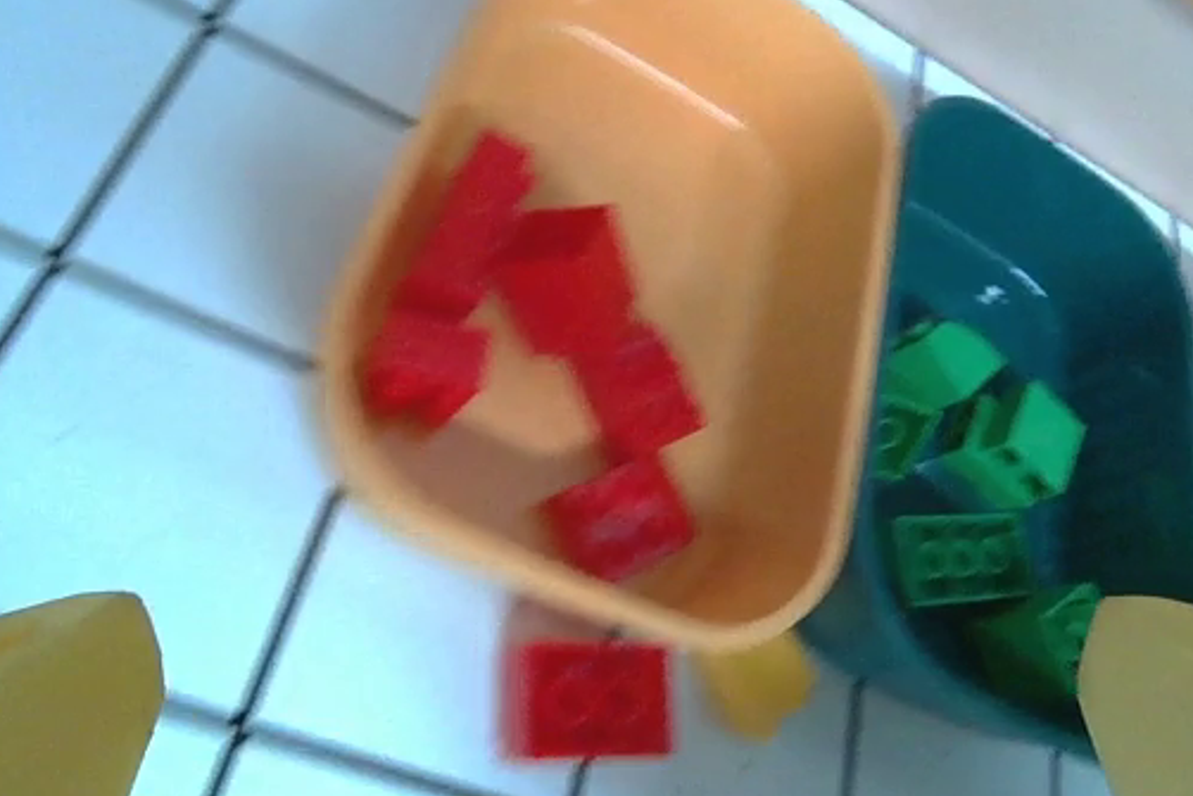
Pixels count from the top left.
**Question:** Say someone nudges the small green brick located at (939, 364) straight away from the middle of the picture. Would it slide right or left?
**Answer:** right

**Question:** If the left arm grips the orange tray located at (676, 93) across its width and the right arm grips the small green brick located at (939, 364) the same way, which arm's gripper is open narrower, left arm or right arm?
**Answer:** right arm

**Question:** In a frame centered on the red cube located at (559, 272) with image x pointing right, is the x coordinate of the small green brick located at (939, 364) positive or negative?
**Answer:** positive

**Question:** If image x increased to the left instead, would the x of the red cube located at (559, 272) minus the x of the green lego located at (951, 557) be negative or positive?
**Answer:** positive

**Question:** With image rows numbered from the top starting at zero, is the row number of the red cube located at (559, 272) smaller than that of the green lego located at (951, 557)?
**Answer:** yes

